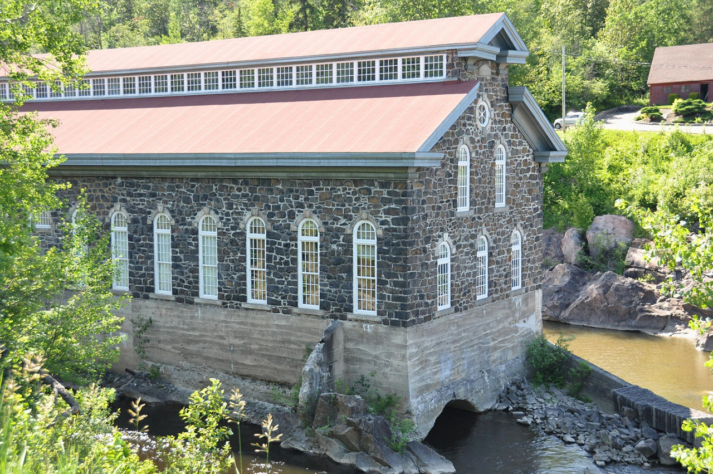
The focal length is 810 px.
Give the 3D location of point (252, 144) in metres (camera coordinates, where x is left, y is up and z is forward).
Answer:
(2.88, 2.55, 22.22)

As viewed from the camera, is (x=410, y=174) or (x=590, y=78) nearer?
(x=410, y=174)

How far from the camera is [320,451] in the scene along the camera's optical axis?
19250 mm

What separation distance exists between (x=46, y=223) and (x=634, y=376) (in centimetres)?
1979

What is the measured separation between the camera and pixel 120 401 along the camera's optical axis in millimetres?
23656

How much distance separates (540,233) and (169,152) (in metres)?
11.9

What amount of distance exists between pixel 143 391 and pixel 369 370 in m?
7.38

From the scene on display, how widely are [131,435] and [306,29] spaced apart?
43.0m

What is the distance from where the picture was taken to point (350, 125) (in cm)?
2159

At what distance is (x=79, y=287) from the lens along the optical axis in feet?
74.0

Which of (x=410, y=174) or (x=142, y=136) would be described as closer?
(x=410, y=174)

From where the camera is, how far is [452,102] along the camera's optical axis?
2112 cm

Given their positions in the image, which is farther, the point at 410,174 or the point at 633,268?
the point at 633,268

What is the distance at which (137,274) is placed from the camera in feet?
80.1

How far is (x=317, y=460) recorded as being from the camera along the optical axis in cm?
1912

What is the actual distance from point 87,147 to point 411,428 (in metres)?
13.3

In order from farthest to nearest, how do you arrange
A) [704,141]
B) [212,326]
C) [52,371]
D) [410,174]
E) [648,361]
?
[704,141] → [648,361] → [212,326] → [410,174] → [52,371]

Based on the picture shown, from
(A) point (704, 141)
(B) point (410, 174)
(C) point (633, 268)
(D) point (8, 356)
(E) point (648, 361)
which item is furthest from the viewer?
(A) point (704, 141)

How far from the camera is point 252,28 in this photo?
208 ft

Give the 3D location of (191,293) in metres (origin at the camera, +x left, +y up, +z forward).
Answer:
(4.80, -1.64, 23.45)

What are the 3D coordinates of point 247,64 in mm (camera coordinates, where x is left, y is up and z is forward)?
(3449, 5469, 25547)

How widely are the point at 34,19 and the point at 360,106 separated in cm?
909

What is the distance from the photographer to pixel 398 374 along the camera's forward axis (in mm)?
19844
